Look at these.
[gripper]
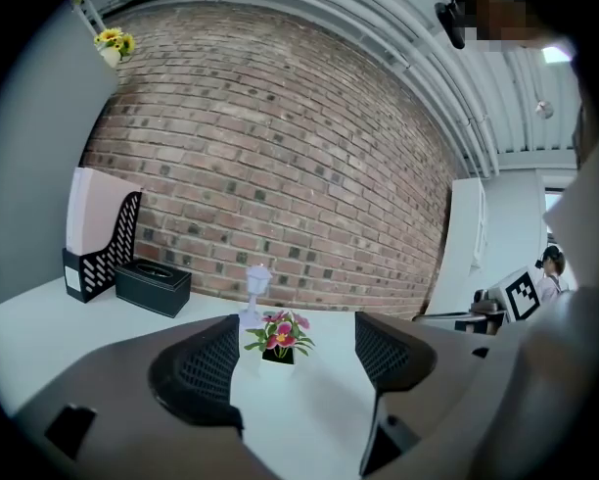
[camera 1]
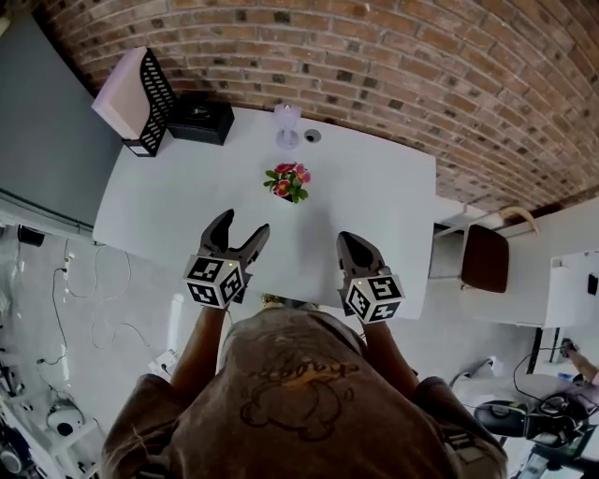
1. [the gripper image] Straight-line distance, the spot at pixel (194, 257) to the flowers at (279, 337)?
~430mm
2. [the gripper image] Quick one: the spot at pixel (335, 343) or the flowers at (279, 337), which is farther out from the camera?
the spot at pixel (335, 343)
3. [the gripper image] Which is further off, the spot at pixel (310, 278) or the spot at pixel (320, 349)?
the spot at pixel (310, 278)
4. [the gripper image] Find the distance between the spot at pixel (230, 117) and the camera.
~437mm
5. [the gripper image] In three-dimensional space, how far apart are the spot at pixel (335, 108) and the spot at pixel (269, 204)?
~581mm
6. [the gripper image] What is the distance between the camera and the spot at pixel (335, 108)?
~568mm
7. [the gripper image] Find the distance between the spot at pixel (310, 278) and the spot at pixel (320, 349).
~293mm
